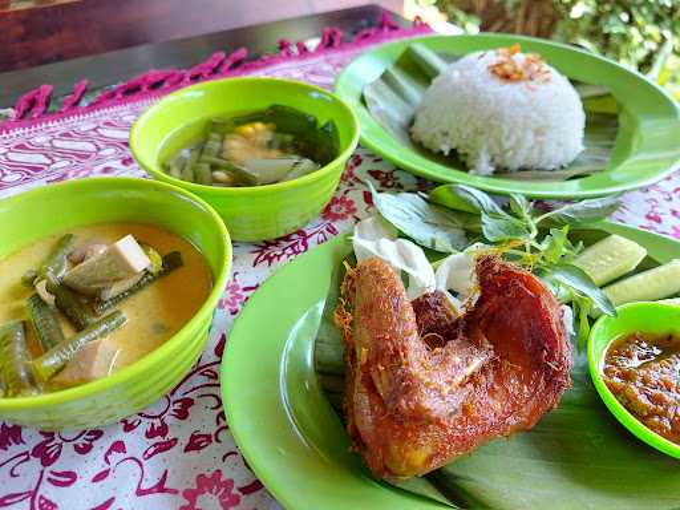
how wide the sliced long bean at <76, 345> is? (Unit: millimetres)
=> 7 mm
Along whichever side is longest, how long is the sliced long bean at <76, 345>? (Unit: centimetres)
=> 4.7 cm
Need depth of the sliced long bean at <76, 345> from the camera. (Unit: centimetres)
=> 41.4 cm
